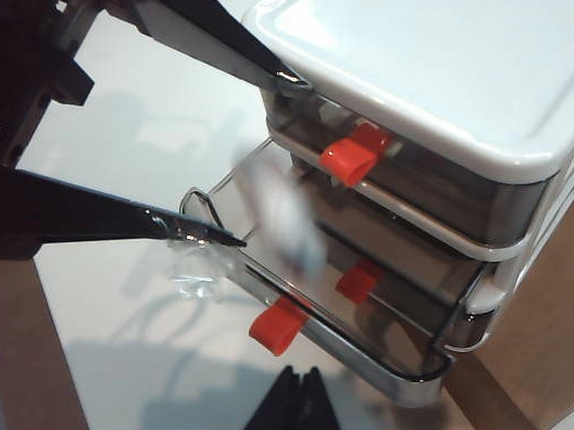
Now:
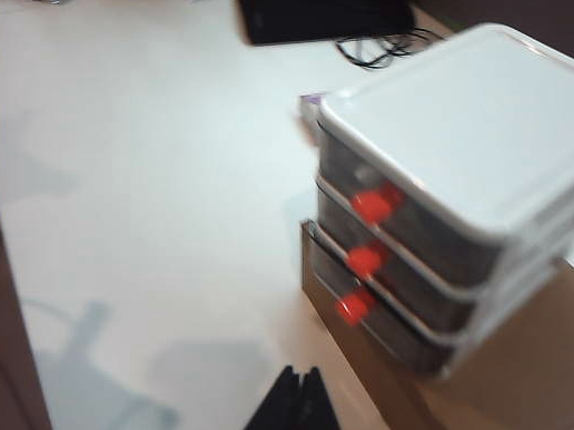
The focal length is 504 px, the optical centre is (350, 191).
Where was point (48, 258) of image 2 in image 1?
hidden
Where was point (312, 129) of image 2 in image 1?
hidden
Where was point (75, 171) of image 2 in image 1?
[74, 110]
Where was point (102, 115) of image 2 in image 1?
[99, 48]
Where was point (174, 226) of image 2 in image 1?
[180, 157]
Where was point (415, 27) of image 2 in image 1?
out of view
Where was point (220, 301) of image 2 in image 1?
hidden
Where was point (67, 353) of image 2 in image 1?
[79, 295]
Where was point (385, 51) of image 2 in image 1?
out of view
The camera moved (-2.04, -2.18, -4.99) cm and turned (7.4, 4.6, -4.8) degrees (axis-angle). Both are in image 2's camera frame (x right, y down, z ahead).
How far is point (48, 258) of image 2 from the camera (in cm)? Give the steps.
Match in image 1: hidden, so can't triangulate
Estimated depth ≈ 49.6 cm
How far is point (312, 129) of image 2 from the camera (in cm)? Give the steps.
Match in image 1: hidden, so can't triangulate
Estimated depth ≈ 64.8 cm
